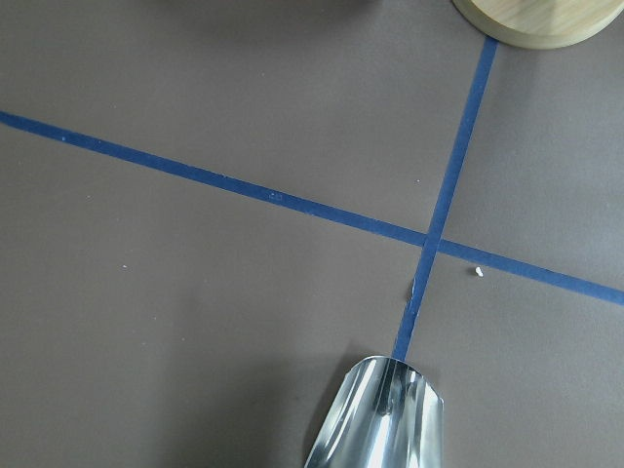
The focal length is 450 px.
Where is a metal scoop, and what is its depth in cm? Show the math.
Position in the image: (382, 423)
Endpoints: (329, 411), (442, 411)
Apparent size = 442 - 329 = 113 px
Physical size ≈ 8.2 cm
Depth = focal length · physical size / apparent size = 450 · 8.2 / 113 = 32.7 cm
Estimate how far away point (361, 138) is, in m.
0.339
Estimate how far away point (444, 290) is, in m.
0.334
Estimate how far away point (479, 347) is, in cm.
33.2
